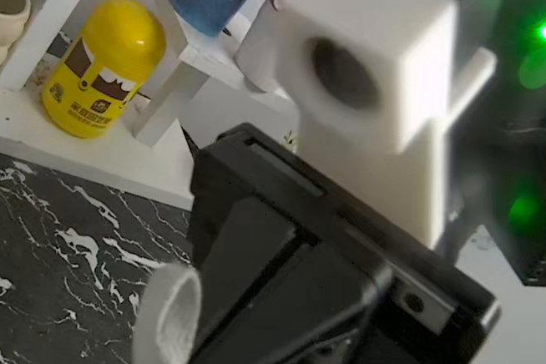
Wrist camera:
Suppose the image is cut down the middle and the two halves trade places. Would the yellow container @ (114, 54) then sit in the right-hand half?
yes
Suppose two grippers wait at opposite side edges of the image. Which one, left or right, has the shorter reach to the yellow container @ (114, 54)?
left
